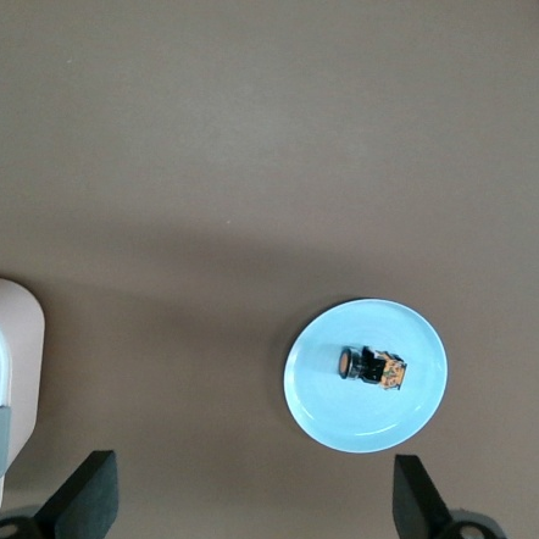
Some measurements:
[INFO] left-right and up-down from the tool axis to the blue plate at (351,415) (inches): 3.4 right and 5.0 down
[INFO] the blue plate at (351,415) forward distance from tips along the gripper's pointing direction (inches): 14.8
